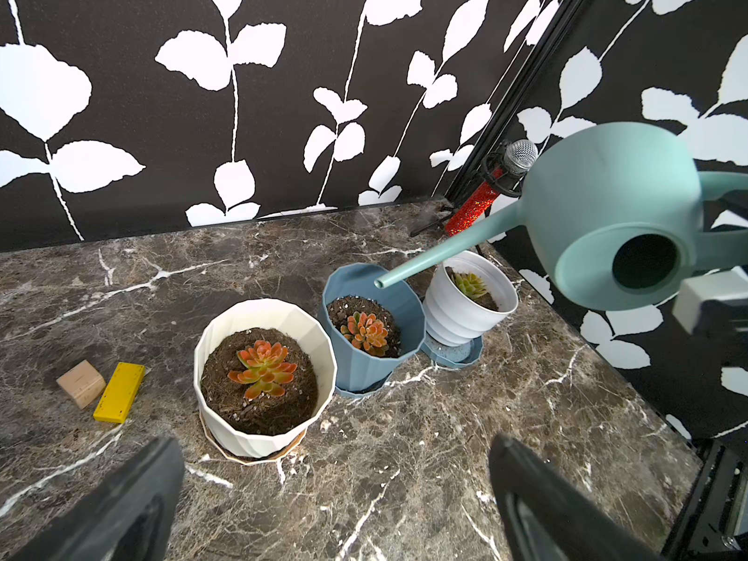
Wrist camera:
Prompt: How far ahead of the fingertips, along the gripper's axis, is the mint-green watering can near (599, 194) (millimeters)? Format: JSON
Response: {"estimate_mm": 196}

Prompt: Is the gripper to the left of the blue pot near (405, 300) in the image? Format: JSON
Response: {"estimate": true}

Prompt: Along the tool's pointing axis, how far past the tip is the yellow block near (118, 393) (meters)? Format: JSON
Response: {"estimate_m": 0.192}

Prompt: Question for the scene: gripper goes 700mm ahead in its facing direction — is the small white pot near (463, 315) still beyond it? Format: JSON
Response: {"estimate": false}

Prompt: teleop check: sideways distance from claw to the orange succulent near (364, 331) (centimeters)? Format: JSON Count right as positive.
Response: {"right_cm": 3.7}

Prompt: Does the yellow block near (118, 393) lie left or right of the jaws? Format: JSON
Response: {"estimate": "left"}

